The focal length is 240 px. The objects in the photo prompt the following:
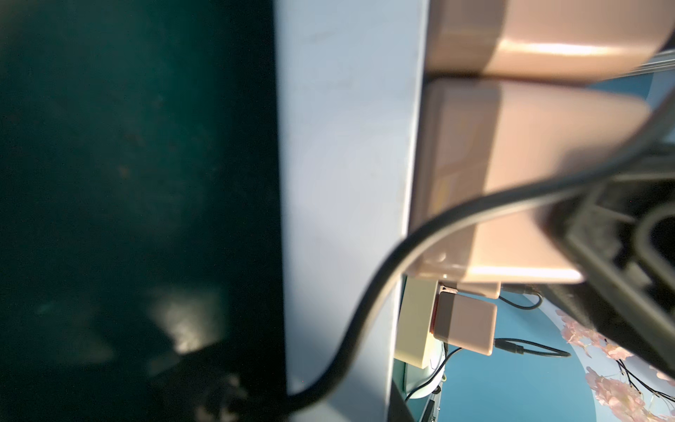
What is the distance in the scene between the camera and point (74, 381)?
0.044 meters

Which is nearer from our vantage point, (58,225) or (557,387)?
(58,225)

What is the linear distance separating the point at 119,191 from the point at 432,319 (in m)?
0.229

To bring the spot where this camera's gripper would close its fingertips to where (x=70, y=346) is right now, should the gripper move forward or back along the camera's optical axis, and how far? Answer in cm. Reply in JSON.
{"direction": "back", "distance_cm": 5.3}

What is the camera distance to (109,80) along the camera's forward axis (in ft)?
0.131

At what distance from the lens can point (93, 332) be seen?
1.76 inches

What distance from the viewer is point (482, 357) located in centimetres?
65.6

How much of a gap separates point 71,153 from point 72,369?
0.036 m

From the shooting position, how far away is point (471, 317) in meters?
0.196

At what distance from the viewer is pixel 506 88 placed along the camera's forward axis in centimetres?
4.7

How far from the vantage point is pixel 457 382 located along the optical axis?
2.238 ft

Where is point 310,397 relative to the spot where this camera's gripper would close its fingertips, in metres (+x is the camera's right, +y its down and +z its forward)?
(-0.005, -0.015, -0.042)

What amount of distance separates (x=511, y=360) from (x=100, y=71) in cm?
84.4

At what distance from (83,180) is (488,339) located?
23.9cm

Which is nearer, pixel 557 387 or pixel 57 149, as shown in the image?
pixel 57 149

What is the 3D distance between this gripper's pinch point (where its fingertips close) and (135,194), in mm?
85

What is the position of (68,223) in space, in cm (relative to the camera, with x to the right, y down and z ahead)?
(-4.4, -0.1, 3.9)

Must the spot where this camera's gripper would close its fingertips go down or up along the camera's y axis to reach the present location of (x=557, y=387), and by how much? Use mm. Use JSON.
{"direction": "down", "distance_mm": 302}

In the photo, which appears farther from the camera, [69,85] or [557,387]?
[557,387]

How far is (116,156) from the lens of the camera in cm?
4.2

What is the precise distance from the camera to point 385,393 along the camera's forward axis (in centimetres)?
5.5

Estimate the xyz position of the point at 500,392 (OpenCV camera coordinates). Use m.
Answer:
(0.447, 0.404, 0.626)

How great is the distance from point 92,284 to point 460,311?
227mm

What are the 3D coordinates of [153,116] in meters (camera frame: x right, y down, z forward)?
(-0.034, -0.020, 0.045)
